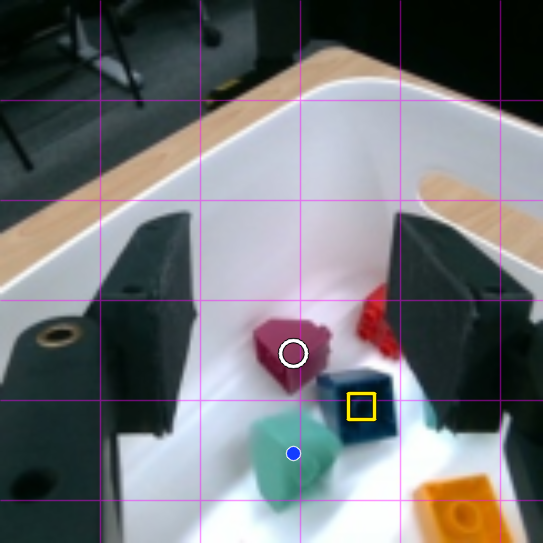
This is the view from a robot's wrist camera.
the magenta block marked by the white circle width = 3.9 centimetres
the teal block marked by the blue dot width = 4.2 centimetres
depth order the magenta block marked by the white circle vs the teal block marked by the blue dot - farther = the magenta block
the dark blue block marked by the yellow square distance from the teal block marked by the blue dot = 4.9 centimetres
